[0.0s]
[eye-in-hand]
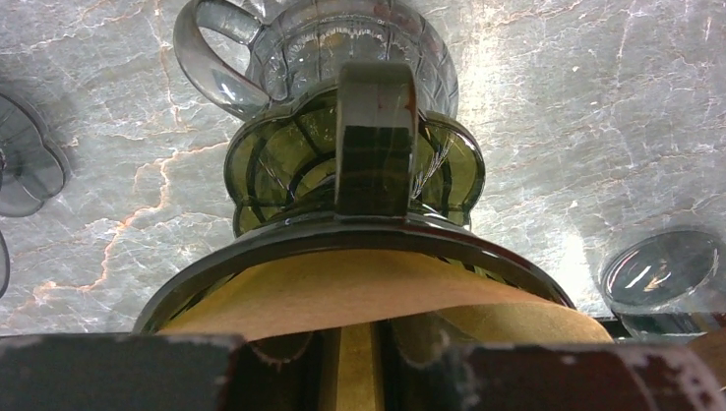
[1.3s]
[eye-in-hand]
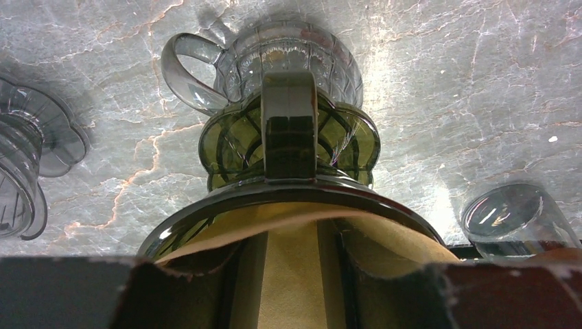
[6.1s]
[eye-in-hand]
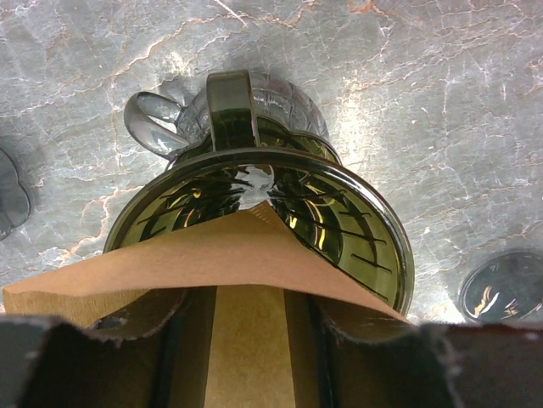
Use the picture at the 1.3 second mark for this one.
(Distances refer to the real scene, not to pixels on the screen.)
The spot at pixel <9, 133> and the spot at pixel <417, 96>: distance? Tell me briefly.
Somewhere around 0.305 meters.

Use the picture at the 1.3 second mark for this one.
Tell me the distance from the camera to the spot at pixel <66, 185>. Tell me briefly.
Maybe 0.295 meters.

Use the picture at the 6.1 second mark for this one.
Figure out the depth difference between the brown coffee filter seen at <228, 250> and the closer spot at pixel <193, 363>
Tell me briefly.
Something like 0.027 meters.

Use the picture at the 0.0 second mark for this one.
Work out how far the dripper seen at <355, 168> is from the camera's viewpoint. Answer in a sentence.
The camera is 0.081 meters from the dripper seen at <355, 168>.

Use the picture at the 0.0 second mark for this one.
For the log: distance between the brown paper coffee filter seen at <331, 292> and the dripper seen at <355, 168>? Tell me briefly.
Estimated: 0.024 meters.

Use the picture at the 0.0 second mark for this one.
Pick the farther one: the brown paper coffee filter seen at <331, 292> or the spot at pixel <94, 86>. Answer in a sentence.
That's the spot at pixel <94, 86>.

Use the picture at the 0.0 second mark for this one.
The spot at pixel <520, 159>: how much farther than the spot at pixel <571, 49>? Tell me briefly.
Looks like 0.042 meters.

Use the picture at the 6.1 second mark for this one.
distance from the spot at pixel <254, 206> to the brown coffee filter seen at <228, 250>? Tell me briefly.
Around 0.041 meters.

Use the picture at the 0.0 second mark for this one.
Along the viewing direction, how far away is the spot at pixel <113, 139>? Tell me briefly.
0.252 meters, roughly.

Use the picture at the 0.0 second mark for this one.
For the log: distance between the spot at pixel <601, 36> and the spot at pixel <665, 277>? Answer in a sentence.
I get 0.200 meters.

